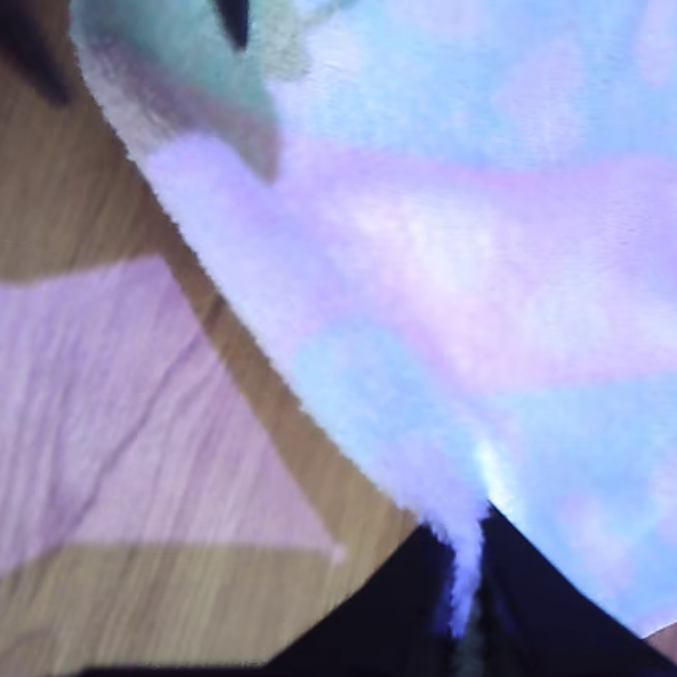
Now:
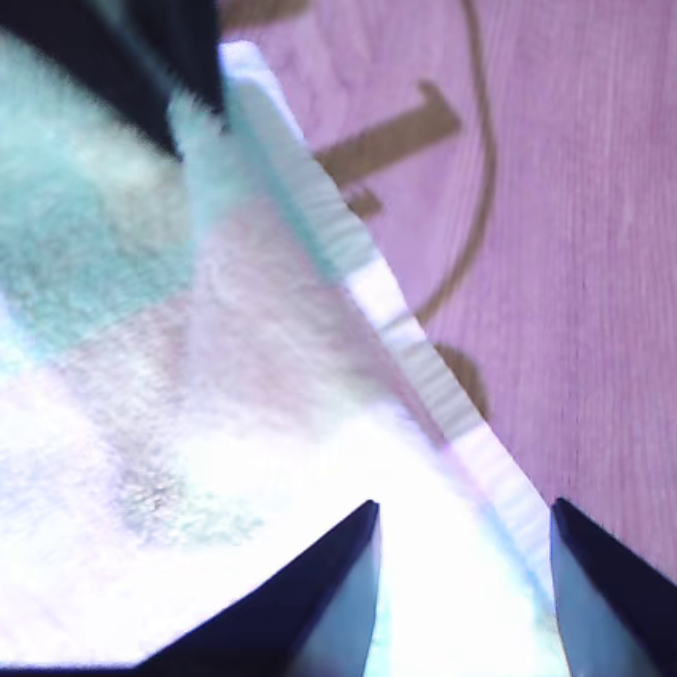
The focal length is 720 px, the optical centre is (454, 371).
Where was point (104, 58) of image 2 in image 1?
out of view
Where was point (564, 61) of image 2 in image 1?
out of view
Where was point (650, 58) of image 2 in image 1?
out of view
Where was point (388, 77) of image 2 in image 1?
out of view
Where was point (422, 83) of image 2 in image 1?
out of view
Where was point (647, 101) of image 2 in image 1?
out of view
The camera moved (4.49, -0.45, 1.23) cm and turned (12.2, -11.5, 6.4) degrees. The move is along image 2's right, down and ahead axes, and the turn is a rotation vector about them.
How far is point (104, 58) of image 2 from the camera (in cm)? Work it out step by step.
Same point in image 1: out of view, so can't triangulate
Depth ≈ 12.2 cm
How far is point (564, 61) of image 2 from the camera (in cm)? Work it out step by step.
Same point in image 1: out of view, so can't triangulate
Depth ≈ 25.0 cm
